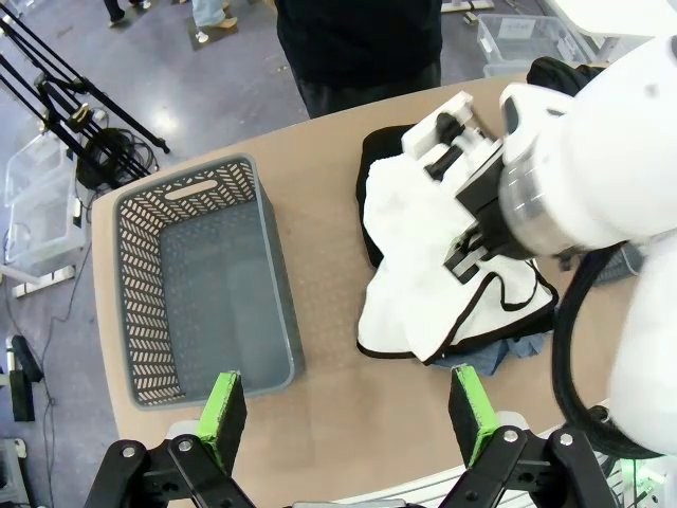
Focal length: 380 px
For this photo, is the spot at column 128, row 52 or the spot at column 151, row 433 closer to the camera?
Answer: The spot at column 151, row 433.
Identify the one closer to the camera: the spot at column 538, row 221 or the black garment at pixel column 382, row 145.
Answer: The spot at column 538, row 221.
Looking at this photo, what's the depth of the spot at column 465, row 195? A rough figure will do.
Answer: Approx. 0.28 m.
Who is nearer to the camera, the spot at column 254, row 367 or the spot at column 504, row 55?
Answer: The spot at column 254, row 367.
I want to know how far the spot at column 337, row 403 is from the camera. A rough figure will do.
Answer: Approx. 0.51 m.
